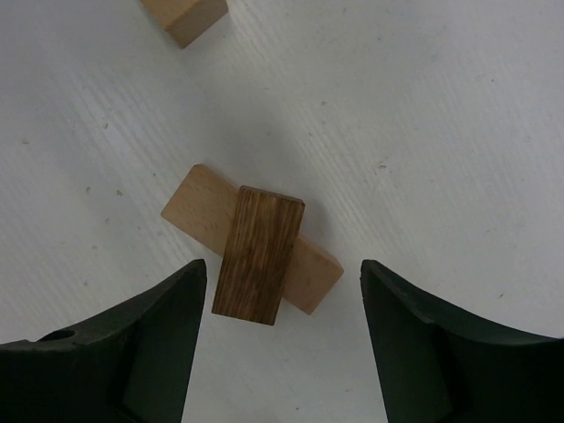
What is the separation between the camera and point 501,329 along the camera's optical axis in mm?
73

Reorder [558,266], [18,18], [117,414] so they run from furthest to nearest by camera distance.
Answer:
[558,266]
[18,18]
[117,414]

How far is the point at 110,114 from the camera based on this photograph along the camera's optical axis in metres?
0.176

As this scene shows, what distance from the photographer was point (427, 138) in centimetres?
18.1

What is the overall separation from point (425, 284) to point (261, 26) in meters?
0.157

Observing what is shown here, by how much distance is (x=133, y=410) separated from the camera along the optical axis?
78 mm

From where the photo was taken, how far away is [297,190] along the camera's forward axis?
0.184m

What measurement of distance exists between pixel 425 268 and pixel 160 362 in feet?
0.483

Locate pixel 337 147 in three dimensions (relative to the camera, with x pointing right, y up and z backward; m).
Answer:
(0.028, 0.032, -0.181)

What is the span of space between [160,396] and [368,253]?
4.97 inches

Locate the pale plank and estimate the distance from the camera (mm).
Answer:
(195, 206), 170 mm

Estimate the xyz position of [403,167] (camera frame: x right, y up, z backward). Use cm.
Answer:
(6.3, 2.3, -18.3)

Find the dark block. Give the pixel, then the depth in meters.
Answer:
(257, 254), 0.161 meters

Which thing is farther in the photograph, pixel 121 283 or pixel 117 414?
pixel 121 283

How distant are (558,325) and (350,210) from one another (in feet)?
0.457

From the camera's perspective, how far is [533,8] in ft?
0.569

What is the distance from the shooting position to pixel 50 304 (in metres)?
0.188

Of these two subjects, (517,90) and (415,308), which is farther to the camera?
(517,90)

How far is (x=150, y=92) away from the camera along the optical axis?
6.89 inches

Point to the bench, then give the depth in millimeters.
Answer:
(446,101), 179 millimeters
